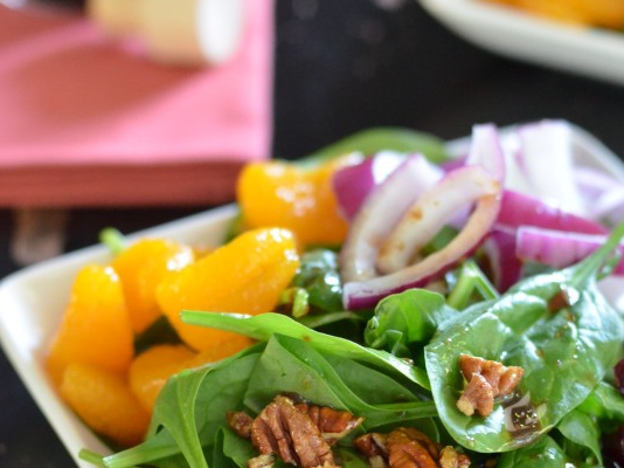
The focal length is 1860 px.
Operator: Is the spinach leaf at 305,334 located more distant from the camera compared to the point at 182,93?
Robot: no
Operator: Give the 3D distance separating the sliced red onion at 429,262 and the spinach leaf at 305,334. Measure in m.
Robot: 0.061
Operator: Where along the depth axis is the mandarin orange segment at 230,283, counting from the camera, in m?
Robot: 0.499
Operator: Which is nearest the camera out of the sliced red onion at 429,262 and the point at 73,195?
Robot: sliced red onion at 429,262
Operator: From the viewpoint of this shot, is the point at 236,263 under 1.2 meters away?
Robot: yes
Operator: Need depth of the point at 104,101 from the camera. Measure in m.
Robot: 0.660
